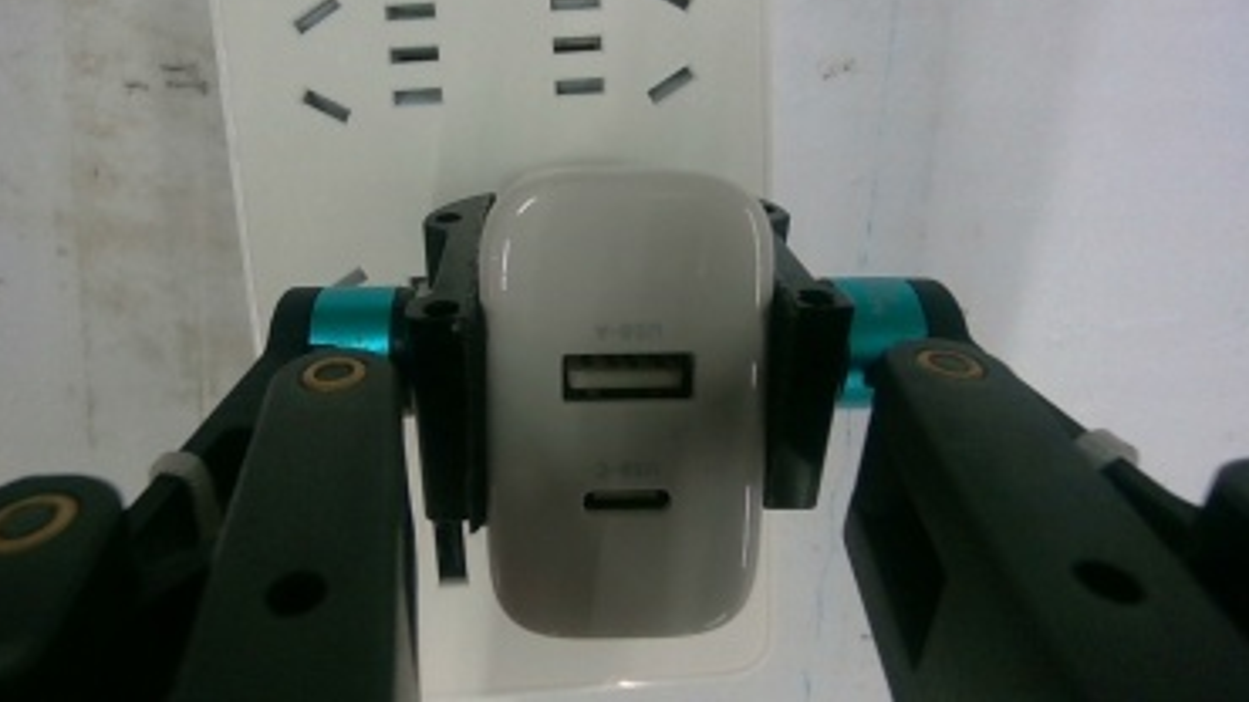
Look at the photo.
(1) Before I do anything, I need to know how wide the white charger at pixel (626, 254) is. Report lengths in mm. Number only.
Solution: 34
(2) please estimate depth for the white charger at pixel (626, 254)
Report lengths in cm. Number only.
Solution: 9.1
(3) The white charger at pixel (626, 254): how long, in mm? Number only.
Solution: 62
